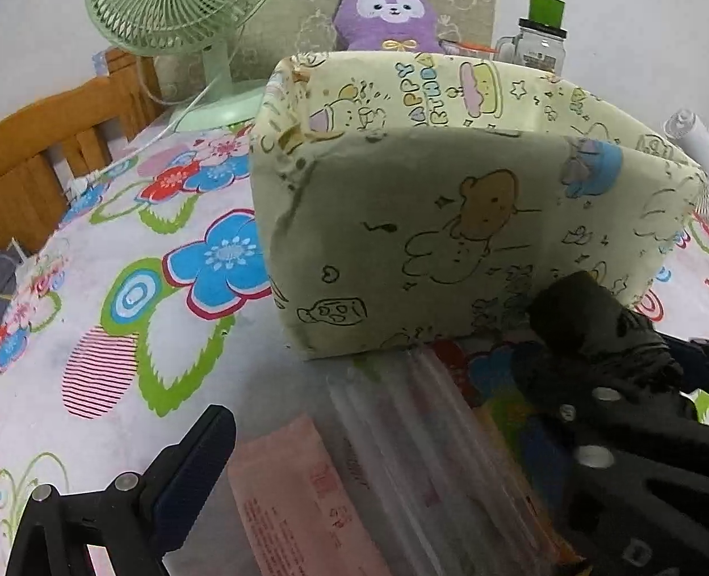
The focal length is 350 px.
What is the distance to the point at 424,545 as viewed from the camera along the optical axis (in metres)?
0.095

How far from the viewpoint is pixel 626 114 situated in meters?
0.137

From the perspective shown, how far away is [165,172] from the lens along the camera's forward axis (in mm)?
293

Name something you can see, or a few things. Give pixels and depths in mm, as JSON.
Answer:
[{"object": "pink paper slip", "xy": [314, 538], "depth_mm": 91}]

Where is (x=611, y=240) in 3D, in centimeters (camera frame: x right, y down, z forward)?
(10.2, -2.1, 11.2)

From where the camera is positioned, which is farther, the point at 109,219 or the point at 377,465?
the point at 109,219

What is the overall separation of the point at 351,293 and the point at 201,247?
0.461 feet

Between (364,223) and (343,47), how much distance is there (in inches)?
18.41

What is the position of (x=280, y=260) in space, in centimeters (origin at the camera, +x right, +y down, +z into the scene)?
(-2.1, -0.8, 9.9)

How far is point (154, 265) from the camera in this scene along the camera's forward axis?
0.650 feet

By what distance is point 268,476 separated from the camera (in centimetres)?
10.8

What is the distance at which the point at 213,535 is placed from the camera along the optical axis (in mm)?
97

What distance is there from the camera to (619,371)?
0.261 ft

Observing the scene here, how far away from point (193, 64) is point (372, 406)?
23.16 inches

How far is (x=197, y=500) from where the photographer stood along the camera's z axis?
0.074m

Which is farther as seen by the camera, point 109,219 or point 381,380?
point 109,219

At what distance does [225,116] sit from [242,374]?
34.7cm
